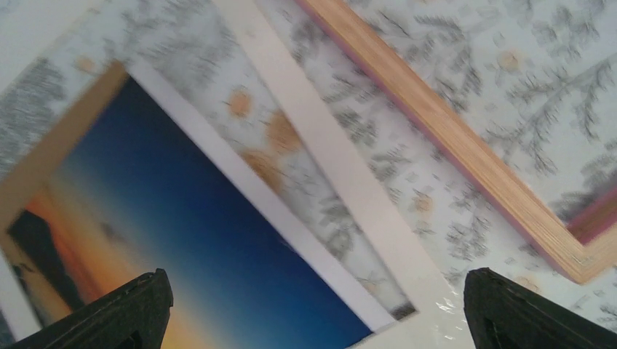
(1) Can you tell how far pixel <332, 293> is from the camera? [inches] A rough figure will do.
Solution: 8 inches
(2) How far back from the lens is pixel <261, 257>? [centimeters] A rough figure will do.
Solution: 21 centimeters
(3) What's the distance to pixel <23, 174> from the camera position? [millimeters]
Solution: 251 millimeters
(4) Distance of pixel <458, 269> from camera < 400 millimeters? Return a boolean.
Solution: True
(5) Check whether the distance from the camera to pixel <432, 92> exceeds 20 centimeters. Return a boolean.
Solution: False
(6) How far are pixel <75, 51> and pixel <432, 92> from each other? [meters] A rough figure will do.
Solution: 0.26 meters
